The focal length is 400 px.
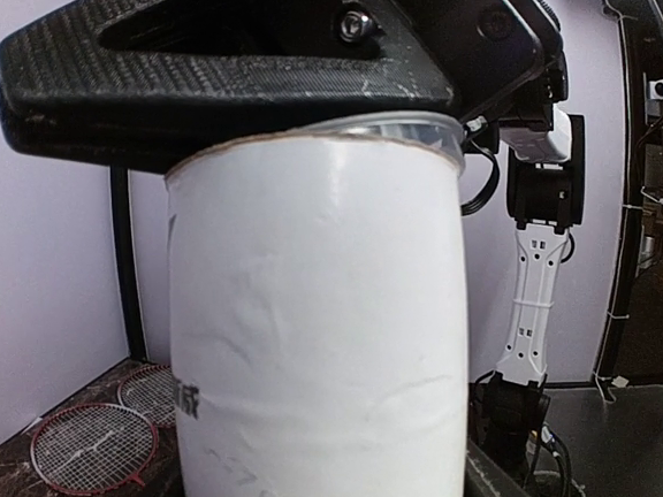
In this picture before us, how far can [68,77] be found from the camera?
1.66 inches

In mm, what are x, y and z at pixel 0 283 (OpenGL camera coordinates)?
(-541, -55, -486)

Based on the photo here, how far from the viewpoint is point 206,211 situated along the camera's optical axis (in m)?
0.06

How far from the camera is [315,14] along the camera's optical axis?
73mm

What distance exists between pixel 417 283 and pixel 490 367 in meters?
0.74

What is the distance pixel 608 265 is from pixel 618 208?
0.10 meters

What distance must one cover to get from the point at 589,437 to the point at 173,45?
0.71 meters

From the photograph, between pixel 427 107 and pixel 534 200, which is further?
pixel 534 200

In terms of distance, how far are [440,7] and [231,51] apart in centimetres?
5.0

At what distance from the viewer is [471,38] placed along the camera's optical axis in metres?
0.07

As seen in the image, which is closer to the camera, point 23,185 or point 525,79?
point 525,79

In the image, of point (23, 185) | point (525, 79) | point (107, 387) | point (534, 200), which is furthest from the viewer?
point (107, 387)

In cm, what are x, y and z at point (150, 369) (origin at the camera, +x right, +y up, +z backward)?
(-37.6, -25.2, -73.7)

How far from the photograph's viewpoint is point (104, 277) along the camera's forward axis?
75.3cm

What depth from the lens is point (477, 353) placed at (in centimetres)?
70.8

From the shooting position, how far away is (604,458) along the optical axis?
438 millimetres

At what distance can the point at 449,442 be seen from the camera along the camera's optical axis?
0.07 meters

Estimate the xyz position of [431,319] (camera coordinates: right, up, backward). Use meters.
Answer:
(0.017, -0.012, -0.064)

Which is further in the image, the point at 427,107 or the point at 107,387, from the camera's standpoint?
the point at 107,387

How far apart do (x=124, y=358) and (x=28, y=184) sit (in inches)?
18.20

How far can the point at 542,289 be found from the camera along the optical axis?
40.8cm

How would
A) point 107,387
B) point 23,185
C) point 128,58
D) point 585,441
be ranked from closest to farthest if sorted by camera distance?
1. point 128,58
2. point 585,441
3. point 23,185
4. point 107,387
